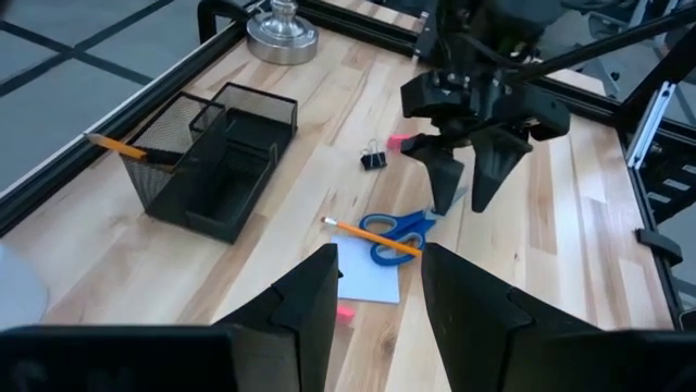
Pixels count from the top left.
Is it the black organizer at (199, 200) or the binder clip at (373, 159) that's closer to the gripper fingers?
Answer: The black organizer
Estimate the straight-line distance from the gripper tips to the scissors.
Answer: 0.329 metres
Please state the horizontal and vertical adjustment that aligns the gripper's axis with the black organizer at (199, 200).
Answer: Left: 0.179 metres, then down: 0.079 metres
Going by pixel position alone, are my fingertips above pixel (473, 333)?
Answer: Yes
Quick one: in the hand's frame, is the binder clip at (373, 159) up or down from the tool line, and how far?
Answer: Down: 0.061 metres
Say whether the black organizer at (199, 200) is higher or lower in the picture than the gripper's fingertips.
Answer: Higher
